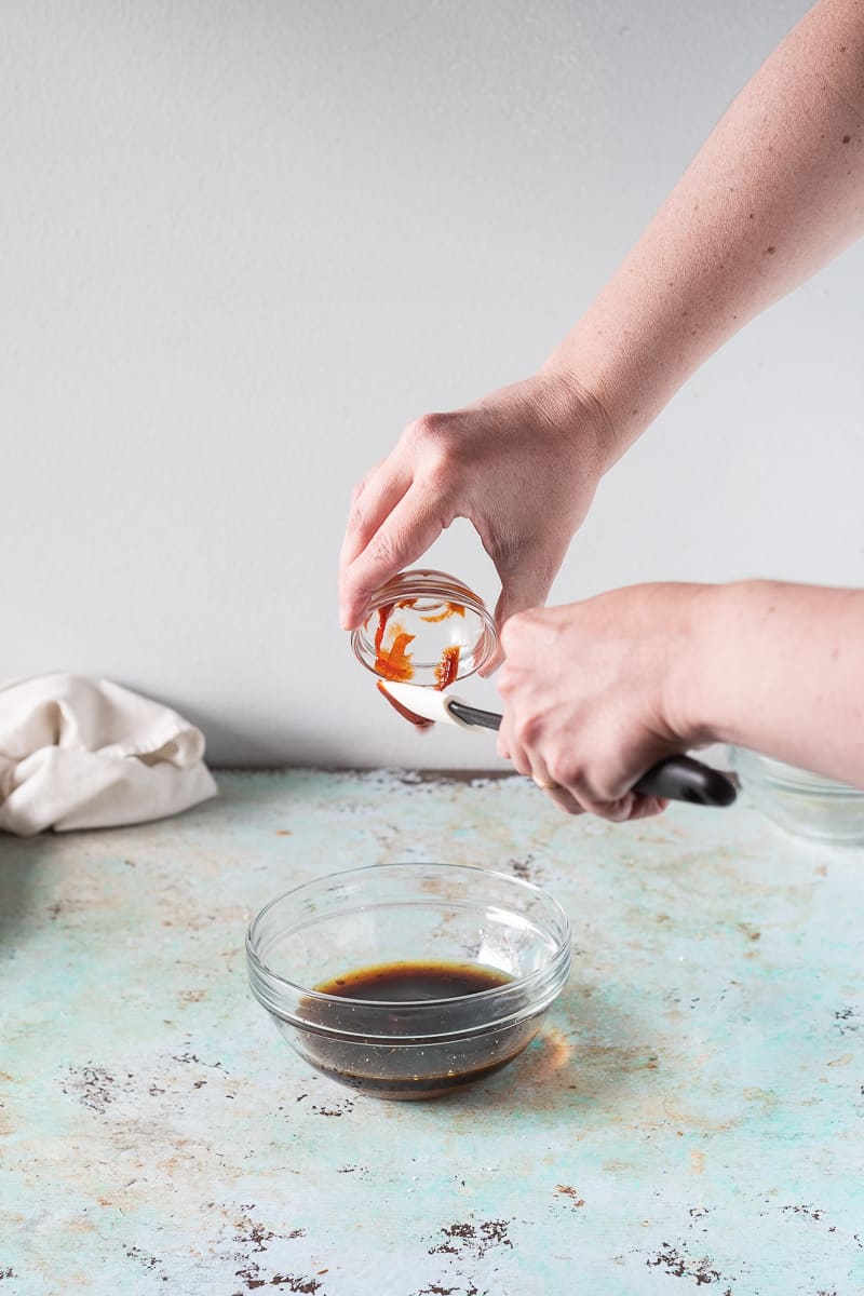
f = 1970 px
Not the length, the width: how wide is the small glass bowl at pixel (415, 939)?
6.9 in
What's the camera depth reading for the small glass bowl at pixel (415, 939)?
44.2 in
